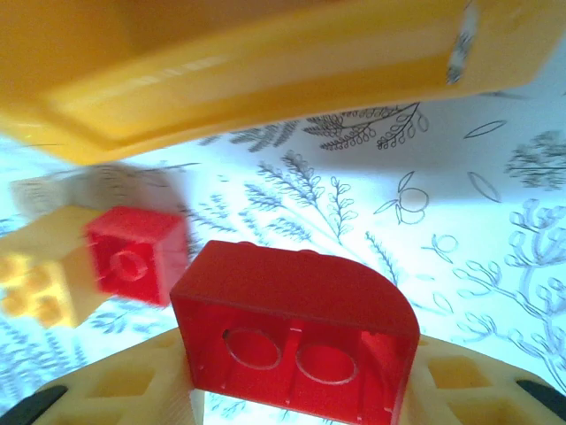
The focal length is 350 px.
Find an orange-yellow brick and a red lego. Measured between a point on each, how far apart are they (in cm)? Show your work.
Orange-yellow brick: pixel (48, 282), depth ~ 12.2 cm
Red lego: pixel (307, 332), depth ~ 7.3 cm
Gap across the image ~ 9.0 cm
Depth gap = 12.2 - 7.3 = 4.9 cm
Straight-line distance = sqrt(gap across the image**2 + depth gap**2) = sqrt(9.0**2 + 4.9**2) = 10.2 cm
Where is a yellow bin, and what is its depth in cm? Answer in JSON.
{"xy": [109, 80], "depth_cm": 7.5}
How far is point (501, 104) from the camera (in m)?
0.098
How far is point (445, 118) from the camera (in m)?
0.103
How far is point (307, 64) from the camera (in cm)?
6.9
